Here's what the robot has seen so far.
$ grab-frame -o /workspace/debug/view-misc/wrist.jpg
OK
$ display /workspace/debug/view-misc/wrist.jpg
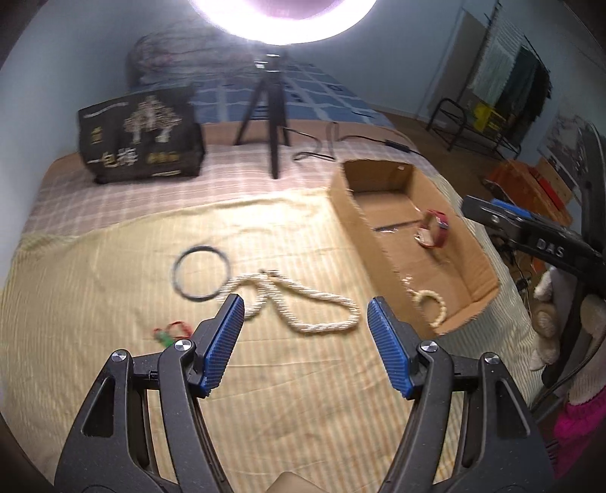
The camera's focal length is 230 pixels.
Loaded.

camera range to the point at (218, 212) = 0.303 m
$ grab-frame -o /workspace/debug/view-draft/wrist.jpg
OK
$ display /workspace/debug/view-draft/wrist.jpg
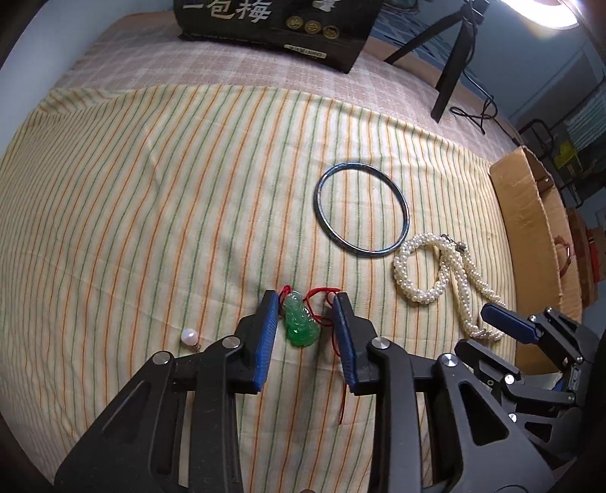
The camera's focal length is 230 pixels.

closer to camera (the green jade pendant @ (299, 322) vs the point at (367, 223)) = the green jade pendant @ (299, 322)
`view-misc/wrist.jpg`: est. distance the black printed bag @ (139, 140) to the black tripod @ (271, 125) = 0.214 m
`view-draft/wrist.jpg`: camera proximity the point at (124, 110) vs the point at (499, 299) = the point at (124, 110)
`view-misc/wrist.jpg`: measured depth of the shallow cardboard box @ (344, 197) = 0.288 m
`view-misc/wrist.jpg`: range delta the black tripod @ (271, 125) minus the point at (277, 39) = 0.101 m
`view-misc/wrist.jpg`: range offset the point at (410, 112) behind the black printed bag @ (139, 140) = 1.496 m
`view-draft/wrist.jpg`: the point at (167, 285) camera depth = 0.106 m
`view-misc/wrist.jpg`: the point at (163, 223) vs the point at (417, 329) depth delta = 0.073 m
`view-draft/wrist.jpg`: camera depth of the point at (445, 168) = 0.191 m
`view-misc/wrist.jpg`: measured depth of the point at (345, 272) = 0.281 m
